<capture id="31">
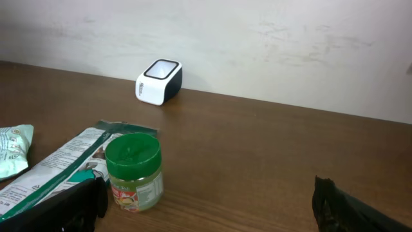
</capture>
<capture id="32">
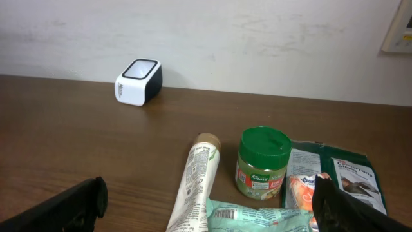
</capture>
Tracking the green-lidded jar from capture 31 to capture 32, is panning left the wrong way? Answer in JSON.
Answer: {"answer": "yes"}
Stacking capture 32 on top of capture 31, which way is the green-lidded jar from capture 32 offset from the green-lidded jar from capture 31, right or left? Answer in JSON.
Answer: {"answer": "right"}
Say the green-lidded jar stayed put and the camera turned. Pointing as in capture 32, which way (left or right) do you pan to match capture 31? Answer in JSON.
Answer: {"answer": "right"}
